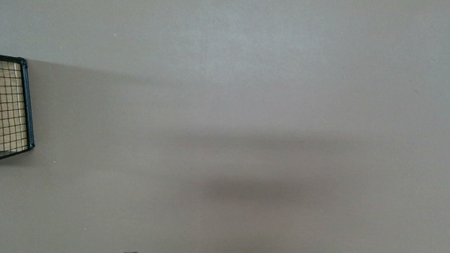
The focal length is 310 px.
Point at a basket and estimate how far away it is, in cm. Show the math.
Position in the image: (12, 108)
Edges: (15, 57), (15, 154)
Size in the image = 154 - 57 = 97 px
Actual size ≈ 16.2 cm
Distance = focal length * actual size / size in the image = 310 * 16.2 / 97 = 51.8 cm
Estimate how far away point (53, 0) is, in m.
0.498
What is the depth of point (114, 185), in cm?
56.6
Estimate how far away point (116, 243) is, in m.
0.590
